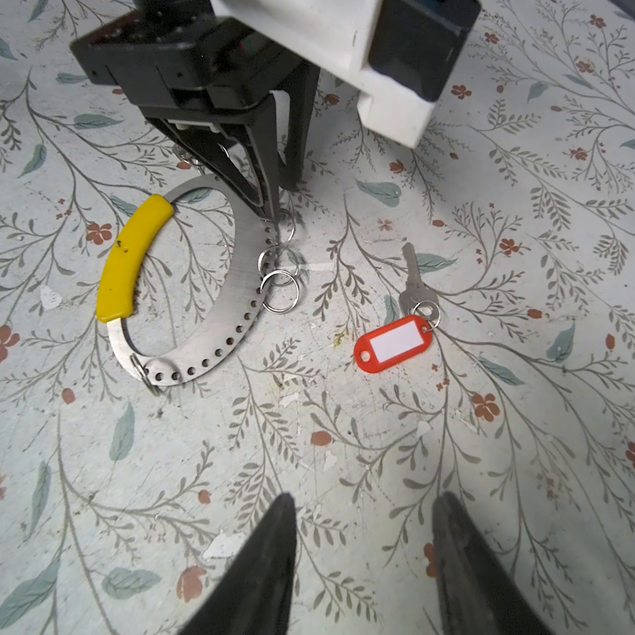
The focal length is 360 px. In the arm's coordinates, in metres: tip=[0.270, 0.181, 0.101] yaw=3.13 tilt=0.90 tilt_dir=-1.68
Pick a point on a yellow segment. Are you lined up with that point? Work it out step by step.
Yellow segment: at (131, 258)
Where the gripper would land if it went straight down: (340, 499)
Gap right in the image ~ -0.126 m
Gap up in the image ~ 0.121 m
Image right, in the arm's axes = (cos(yaw), sin(yaw)) = (cos(3.13), sin(3.13)) = (-1.000, 0.012)
Image up, in the arm's axes = (-sin(yaw), cos(yaw)) = (-0.012, -1.000)
Move = gap right * image right + gap up * image up = -0.126 * (-1.000, 0.012) + 0.121 * (-0.012, -1.000) = (0.125, -0.123) m
New position = tip + move = (0.270, 0.181) + (0.125, -0.123) = (0.395, 0.058) m
Distance to move = sqrt(0.125**2 + (-0.123)**2) = 0.175 m
Lined up (within 0.02 m)? 0.175 >= 0.02, so no
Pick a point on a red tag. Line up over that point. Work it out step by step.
Red tag: at (392, 343)
Where the gripper would land if it went straight down: (340, 499)
Gap right in the image ~ 0.028 m
Gap up in the image ~ 0.077 m
Image right, in the arm's axes = (cos(yaw), sin(yaw)) = (cos(3.13), sin(3.13)) = (-1.000, 0.012)
Image up, in the arm's axes = (-sin(yaw), cos(yaw)) = (-0.012, -1.000)
Move = gap right * image right + gap up * image up = 0.028 * (-1.000, 0.012) + 0.077 * (-0.012, -1.000) = (-0.029, -0.077) m
New position = tip + move = (0.270, 0.181) + (-0.029, -0.077) = (0.241, 0.104) m
Distance to move = sqrt((-0.029)**2 + (-0.077)**2) = 0.082 m
Lined up before the move (within 0.02 m)? 0.082 >= 0.02, so no
